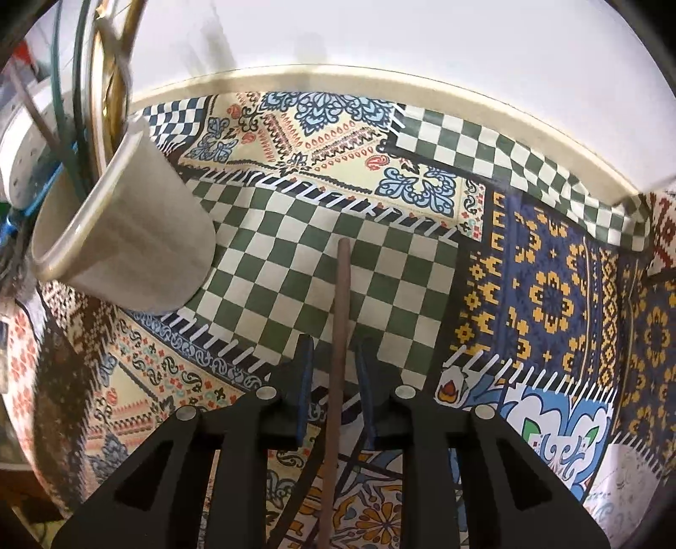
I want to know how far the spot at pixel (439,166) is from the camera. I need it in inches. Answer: 6.3 in
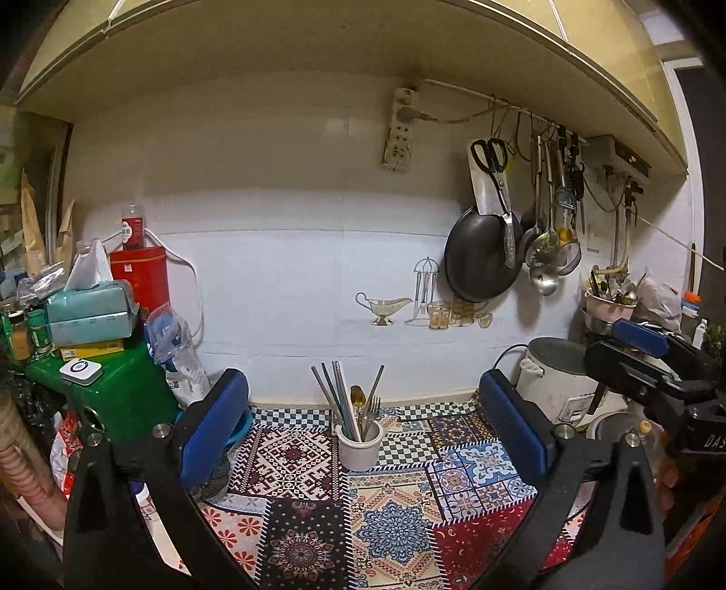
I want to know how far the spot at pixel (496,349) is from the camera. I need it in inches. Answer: 28.4 in
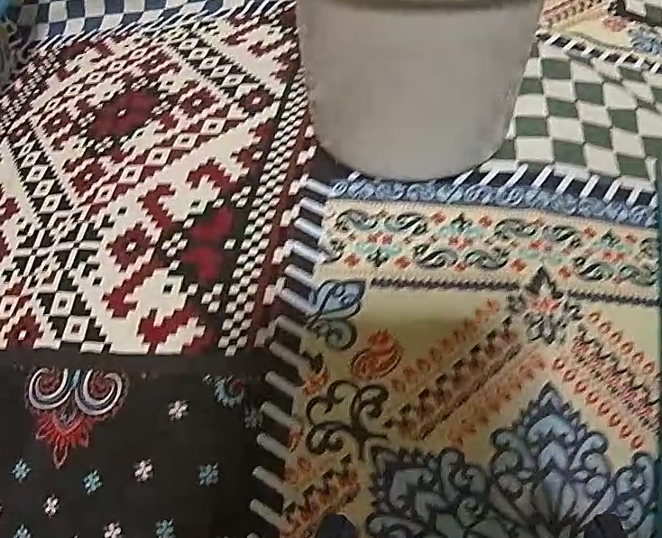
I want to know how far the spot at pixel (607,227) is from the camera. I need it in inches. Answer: 7.6 in
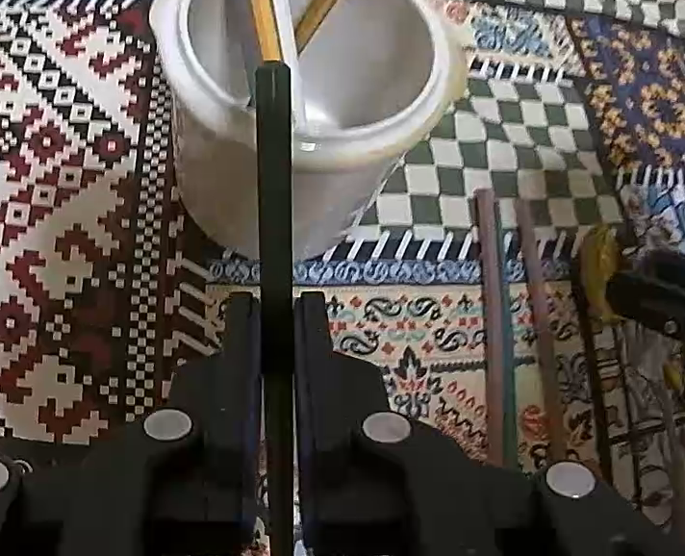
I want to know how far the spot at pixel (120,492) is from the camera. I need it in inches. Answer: 2.7 in
